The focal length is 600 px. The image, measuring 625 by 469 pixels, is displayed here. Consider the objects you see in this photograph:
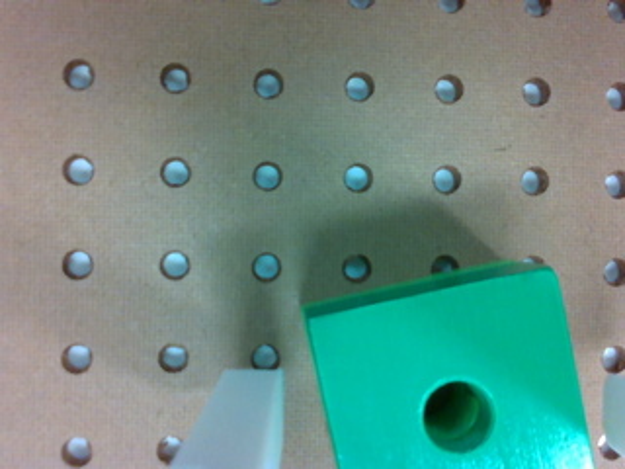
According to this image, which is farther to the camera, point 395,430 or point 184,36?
point 184,36

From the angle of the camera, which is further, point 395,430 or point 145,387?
point 145,387

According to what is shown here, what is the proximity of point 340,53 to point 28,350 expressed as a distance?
0.12m

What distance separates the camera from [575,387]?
0.14 m

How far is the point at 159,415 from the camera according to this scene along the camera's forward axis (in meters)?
0.16

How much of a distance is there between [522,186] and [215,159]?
88 mm

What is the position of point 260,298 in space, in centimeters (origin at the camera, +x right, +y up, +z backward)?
(-1.5, -1.8, -16.6)

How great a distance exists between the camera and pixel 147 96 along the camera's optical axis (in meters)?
0.16

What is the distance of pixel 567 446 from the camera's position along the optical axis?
142 mm

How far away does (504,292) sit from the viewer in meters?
0.14

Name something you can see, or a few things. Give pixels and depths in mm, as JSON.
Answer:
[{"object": "green block", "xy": [450, 372], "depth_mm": 139}, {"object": "pegboard worktop", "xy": [293, 118], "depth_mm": 166}]

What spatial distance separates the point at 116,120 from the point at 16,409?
0.268 feet

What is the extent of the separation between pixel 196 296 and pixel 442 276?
6.7 cm

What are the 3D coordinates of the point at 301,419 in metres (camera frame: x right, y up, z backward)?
(-0.003, -0.052, -0.168)

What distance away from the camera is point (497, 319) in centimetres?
14.0

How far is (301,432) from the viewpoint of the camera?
16.8cm

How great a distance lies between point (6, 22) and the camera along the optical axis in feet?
0.53

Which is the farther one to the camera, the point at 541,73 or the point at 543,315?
the point at 541,73
